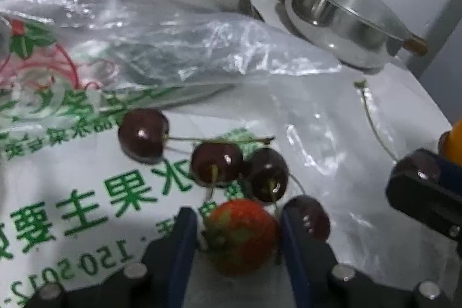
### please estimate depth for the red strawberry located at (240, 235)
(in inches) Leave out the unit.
4.5

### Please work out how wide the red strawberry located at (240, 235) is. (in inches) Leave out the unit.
1.3

